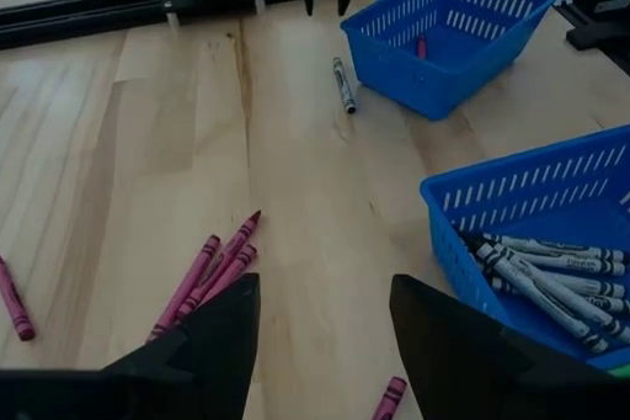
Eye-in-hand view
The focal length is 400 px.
The magenta crayon at column 23, row 327 should sit in the middle of the final image. Trimming is not allowed, only adding canvas: which side, left or right? Answer: left
If this image were rotated 180 degrees, which side of the gripper would the grey crayon at column 527, row 245 be on, right or left? Answer: left
If tape were laid horizontally from the left edge of the picture, which would it reach using less tape, the grey crayon at column 527, row 245 or the magenta crayon at column 23, row 327? Answer: the magenta crayon
